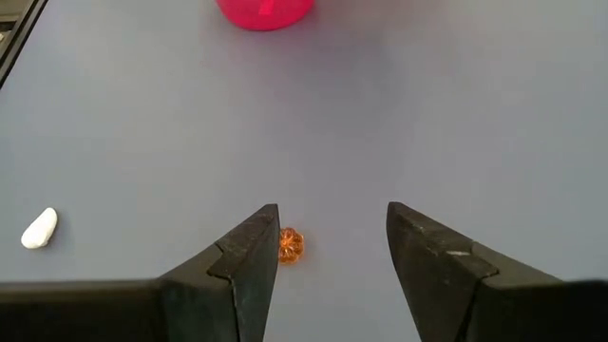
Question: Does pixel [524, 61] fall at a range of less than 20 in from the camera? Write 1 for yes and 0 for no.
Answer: 1

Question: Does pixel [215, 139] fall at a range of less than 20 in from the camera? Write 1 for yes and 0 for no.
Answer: 1

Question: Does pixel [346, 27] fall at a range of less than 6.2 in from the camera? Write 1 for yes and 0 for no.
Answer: 0

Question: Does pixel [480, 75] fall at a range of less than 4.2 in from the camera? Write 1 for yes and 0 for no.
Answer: 0

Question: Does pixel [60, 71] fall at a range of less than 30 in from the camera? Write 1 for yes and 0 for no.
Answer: 1

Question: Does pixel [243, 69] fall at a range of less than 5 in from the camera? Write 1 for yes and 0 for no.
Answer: 0

